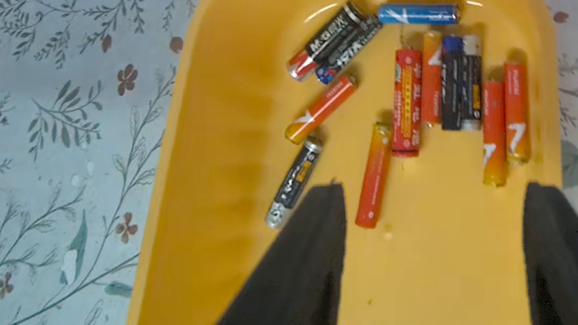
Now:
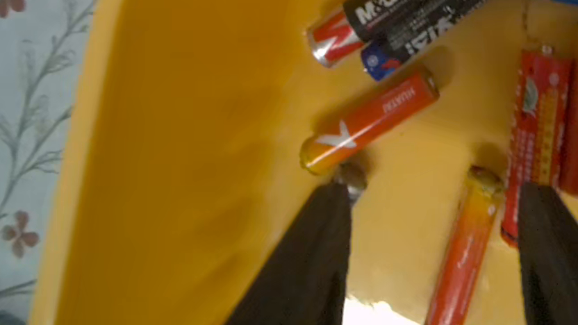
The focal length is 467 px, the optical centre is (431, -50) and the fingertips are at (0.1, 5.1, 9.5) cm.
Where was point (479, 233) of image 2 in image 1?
[380, 155]
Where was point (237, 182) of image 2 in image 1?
[251, 154]
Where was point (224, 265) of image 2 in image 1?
[245, 207]
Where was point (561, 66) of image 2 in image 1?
[413, 53]
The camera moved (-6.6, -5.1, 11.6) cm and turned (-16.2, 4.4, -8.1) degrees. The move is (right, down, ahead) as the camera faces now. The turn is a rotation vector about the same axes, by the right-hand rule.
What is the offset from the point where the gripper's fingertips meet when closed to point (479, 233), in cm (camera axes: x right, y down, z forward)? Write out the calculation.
In image 1: (380, 155)
Lens distortion: small
With the camera's turn undone = (380, 155) rotated by (16.2, -4.4, 8.1) degrees = (331, 3)
Parallax in y = 3 - 233 = -230 px
Pixels from centre = 3 - (-50) = 53 px
Depth = (focal length · move down - pixels from centre · move ahead) / parallax = (467 · (-5.1) - 53 · 11.6) / (-230) = (-2381.7 - 614.8) / (-230) = -2996.5 / (-230) = 13.0 cm
Right of the camera ≈ 1.3 cm
Down from the camera ≈ 7.4 cm
Offset = (right, down, depth) - fingertips = (1.3, 7.4, 13.0) - (0.1, 5.1, 9.5) = (1.2, 2.3, 3.5) cm
Would closing now pinch that exact spot? no
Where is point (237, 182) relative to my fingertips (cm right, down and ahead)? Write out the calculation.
In image 1: (251, 154)
Lens distortion: small
With the camera's turn undone = (251, 154) rotated by (16.2, -4.4, 8.1) degrees = (206, -13)
Parallax in y = -13 - 182 = -195 px
Pixels from centre = -13 - (-50) = 37 px
Depth = (focal length · move down - pixels from centre · move ahead) / parallax = (467 · (-5.1) - 37 · 11.6) / (-195) = (-2381.7 - 429.2) / (-195) = -2810.9 / (-195) = 14.4 cm
Right of the camera ≈ -6.0 cm
Down from the camera ≈ 6.7 cm
Offset = (right, down, depth) - fingertips = (-6.0, 6.7, 14.4) - (0.1, 5.1, 9.5) = (-6.1, 1.6, 4.9) cm
Would closing now pinch that exact spot? no
